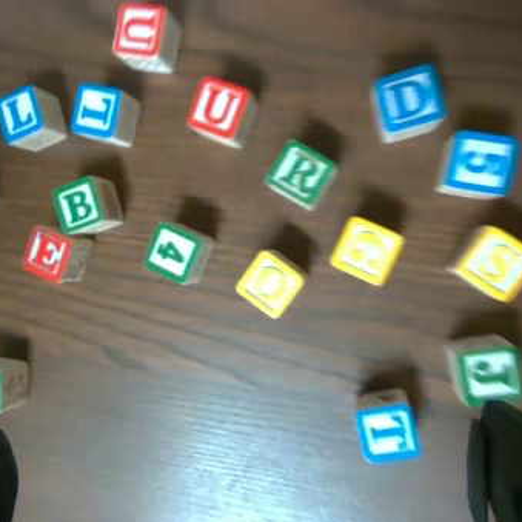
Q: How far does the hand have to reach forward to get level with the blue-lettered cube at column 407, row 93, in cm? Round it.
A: Close to 21 centimetres.
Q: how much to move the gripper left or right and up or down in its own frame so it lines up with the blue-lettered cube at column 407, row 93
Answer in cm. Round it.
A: Move the gripper 9 centimetres to the right and 5 centimetres up.
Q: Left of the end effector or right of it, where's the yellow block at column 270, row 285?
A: Right!
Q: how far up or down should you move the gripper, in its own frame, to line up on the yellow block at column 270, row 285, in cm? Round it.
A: For the arm to point straight at the yellow block at column 270, row 285, its up/down shift in the gripper's frame is 5 centimetres down.
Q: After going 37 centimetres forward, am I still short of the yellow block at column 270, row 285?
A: no
